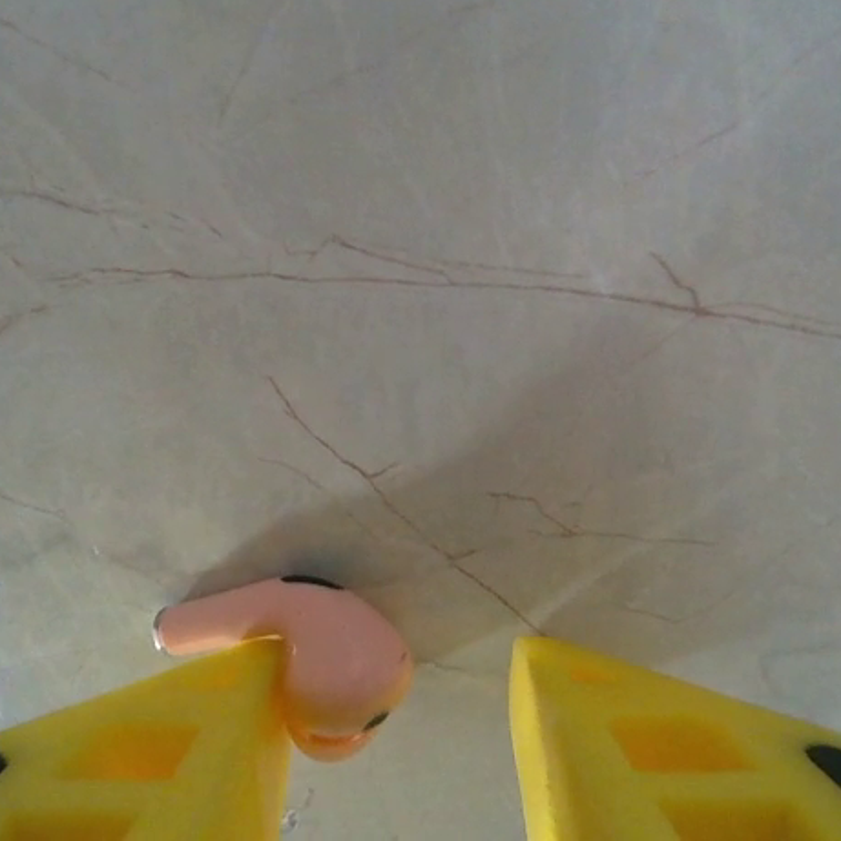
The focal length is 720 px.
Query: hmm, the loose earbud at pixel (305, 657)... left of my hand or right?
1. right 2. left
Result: 2.
